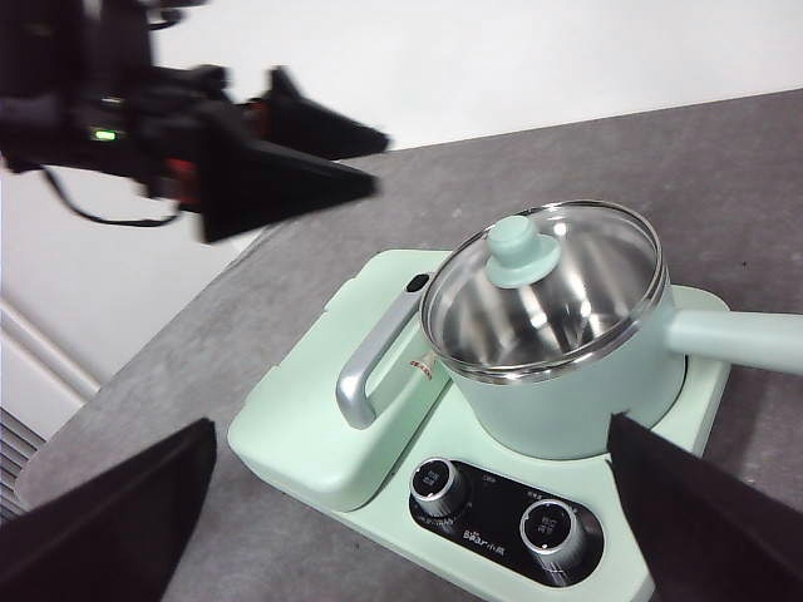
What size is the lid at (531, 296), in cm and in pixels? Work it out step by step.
True span ≈ 15.3 cm
Edges: (427, 337), (659, 247)
Span in the image = √((659 − 427)² + (337 − 247)²) = 249 px
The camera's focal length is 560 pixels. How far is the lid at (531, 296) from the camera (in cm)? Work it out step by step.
Distance from the camera = focal length × true span ÷ span in the image = 560 × 15.3 ÷ 249 = 34.4 cm
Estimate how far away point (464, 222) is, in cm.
74.5
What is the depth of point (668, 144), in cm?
66.1
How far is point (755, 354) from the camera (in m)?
0.29
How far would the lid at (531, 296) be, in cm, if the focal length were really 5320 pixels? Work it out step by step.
Distance from the camera = focal length × true span ÷ span in the image = 5320 × 15.3 ÷ 249 = 326.9 cm
